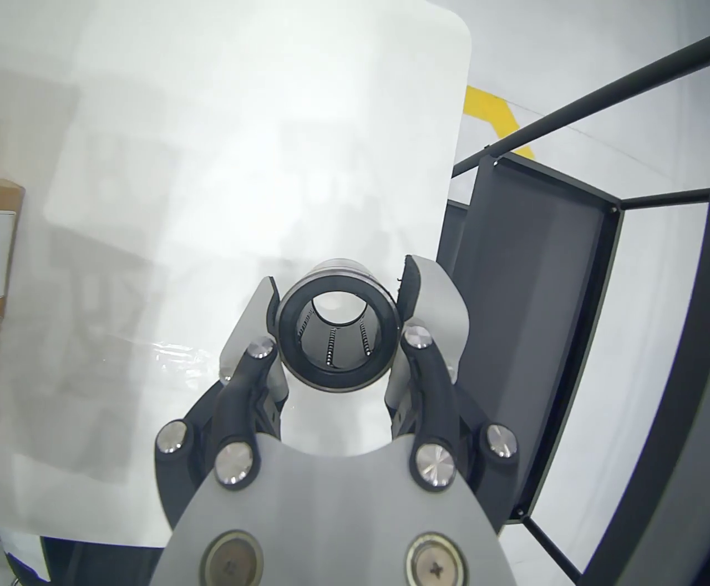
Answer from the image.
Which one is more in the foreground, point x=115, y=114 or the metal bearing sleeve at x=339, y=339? metal bearing sleeve at x=339, y=339
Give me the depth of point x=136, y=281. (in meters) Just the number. 0.216
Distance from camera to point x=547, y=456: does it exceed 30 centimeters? Yes.
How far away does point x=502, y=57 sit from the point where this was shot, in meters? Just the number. 0.923
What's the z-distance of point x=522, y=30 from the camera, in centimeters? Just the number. 91.7
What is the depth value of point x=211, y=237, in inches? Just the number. 8.7
